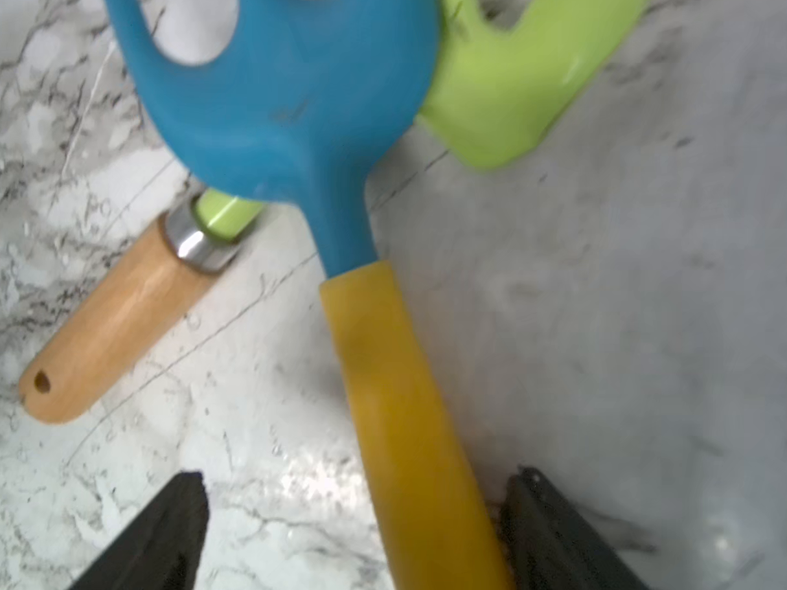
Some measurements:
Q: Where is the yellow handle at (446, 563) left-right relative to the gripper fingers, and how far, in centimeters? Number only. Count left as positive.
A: -1.6
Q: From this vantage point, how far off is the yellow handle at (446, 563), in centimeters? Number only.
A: 7.9
